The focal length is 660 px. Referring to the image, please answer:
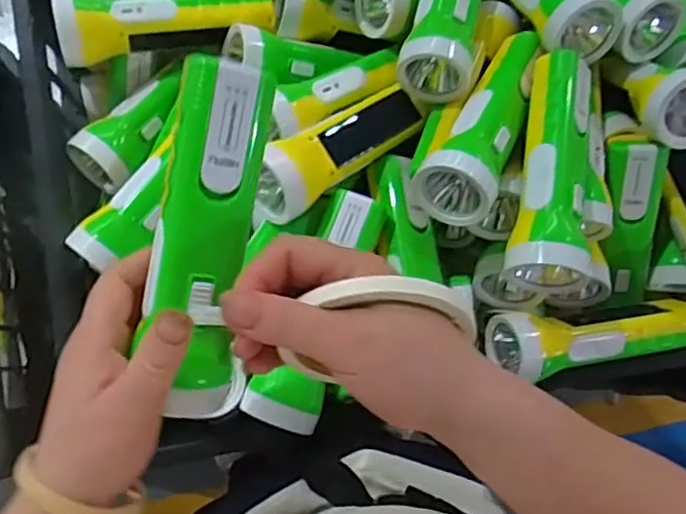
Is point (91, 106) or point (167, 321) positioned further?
point (91, 106)

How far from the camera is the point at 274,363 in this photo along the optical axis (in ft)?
1.066

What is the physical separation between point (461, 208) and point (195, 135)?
20.1cm

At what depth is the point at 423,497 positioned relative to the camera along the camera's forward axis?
37.7cm

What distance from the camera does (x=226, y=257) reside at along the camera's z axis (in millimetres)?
317

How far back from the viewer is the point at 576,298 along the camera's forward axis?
0.531m

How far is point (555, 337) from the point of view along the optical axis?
1.595 feet

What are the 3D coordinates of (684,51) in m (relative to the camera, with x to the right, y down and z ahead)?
(0.266, -0.160, 0.517)

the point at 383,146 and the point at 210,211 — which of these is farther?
the point at 383,146

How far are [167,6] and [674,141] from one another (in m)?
0.401

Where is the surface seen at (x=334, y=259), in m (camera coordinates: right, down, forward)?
(-0.004, 0.001, 0.295)

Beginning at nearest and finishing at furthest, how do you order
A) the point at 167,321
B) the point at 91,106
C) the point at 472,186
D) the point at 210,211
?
the point at 167,321, the point at 210,211, the point at 472,186, the point at 91,106

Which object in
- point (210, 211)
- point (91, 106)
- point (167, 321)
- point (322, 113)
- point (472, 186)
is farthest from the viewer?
point (91, 106)

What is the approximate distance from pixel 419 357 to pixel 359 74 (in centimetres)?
29.6

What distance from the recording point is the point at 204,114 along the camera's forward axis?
29.9cm

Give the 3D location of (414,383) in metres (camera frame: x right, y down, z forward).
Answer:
(0.032, 0.056, 0.292)

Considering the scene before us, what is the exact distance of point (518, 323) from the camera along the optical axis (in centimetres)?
48.4

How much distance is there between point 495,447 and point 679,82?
1.035 feet

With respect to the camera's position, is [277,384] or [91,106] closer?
[277,384]

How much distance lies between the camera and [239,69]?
0.298 metres

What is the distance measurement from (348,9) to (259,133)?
0.937 ft

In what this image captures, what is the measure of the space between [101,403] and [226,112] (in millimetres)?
143

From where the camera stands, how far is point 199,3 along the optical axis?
1.730 feet
